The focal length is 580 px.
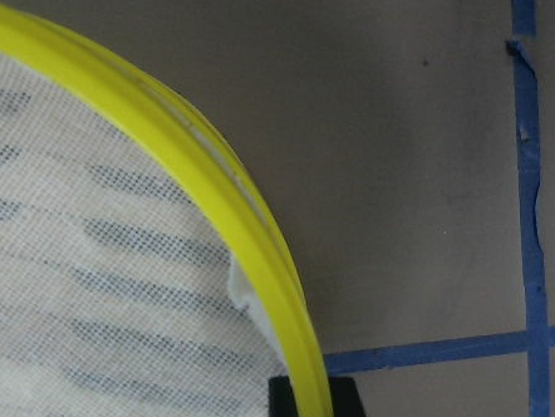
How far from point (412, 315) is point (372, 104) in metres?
0.095

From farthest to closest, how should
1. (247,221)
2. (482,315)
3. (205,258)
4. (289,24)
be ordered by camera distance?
1. (482,315)
2. (289,24)
3. (205,258)
4. (247,221)

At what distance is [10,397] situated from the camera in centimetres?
16.4

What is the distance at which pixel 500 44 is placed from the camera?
248mm

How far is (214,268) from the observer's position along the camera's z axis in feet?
0.515

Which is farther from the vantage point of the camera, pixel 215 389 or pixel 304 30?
pixel 304 30

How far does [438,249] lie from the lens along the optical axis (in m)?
0.258

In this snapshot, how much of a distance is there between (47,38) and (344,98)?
151mm

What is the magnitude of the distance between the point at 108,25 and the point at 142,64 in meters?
0.020

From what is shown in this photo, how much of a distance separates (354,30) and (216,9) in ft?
0.190

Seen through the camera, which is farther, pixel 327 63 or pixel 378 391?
pixel 378 391

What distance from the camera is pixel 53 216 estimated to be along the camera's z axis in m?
0.155

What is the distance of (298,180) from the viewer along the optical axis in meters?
0.250

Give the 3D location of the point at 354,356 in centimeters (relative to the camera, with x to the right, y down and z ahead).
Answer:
(3.4, 6.6, 26.2)

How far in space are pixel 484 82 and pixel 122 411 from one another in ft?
0.630

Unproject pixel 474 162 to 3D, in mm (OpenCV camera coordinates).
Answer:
(85, -20, 254)

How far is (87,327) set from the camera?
161 mm

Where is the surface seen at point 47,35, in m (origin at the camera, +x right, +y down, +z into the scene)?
(-0.046, -0.035, 0.116)

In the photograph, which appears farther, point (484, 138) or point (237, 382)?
point (484, 138)

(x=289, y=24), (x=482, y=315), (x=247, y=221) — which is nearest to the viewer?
(x=247, y=221)

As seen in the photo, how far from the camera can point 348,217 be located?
25.3cm

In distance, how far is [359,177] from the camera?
252 millimetres

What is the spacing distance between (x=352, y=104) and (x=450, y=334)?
111 millimetres
